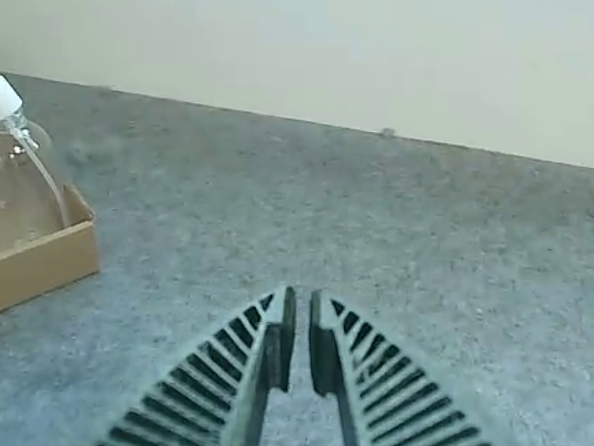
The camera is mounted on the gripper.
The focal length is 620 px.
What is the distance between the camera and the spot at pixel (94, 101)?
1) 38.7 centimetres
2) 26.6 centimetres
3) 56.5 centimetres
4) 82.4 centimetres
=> 3
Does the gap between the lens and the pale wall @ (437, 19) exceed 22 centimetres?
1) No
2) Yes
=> 2
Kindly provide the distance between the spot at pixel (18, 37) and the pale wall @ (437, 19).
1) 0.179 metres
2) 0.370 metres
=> 2
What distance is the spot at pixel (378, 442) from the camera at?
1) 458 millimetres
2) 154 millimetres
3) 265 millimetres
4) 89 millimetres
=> 4
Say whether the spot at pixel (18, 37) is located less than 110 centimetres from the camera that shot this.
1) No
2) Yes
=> 2
